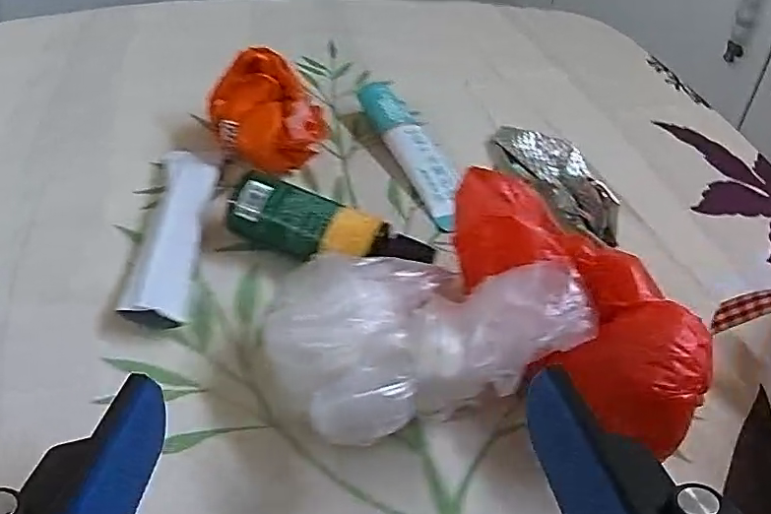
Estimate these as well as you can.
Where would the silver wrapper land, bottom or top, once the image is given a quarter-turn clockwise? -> Bottom.
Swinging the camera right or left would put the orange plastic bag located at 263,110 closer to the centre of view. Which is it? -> Left.
